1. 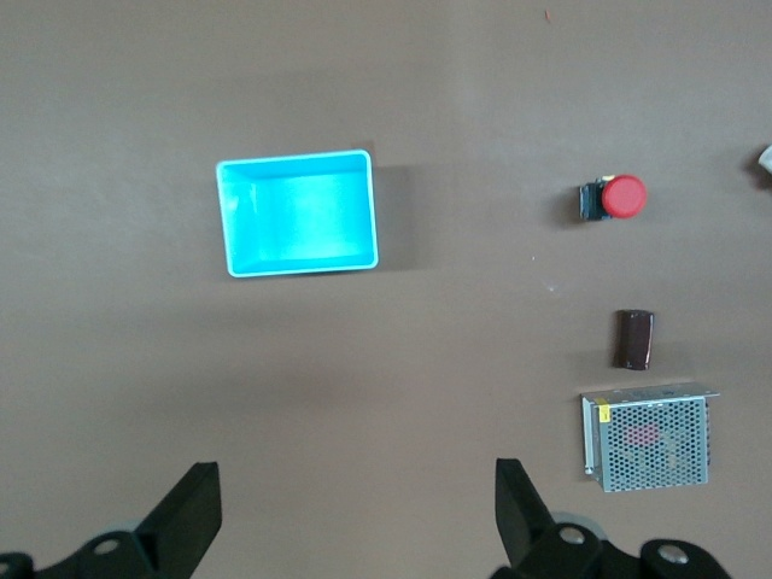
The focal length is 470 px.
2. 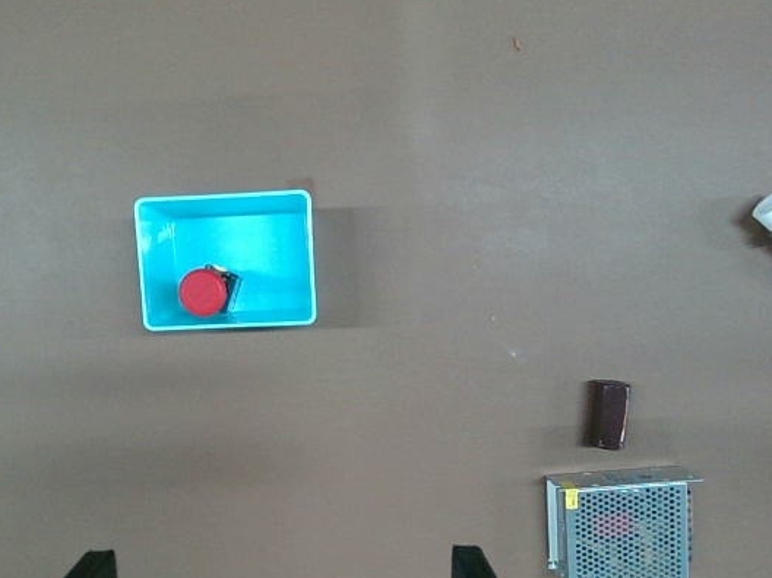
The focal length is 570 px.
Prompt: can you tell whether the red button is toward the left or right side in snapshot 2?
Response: left

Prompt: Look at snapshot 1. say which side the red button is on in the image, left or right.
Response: right

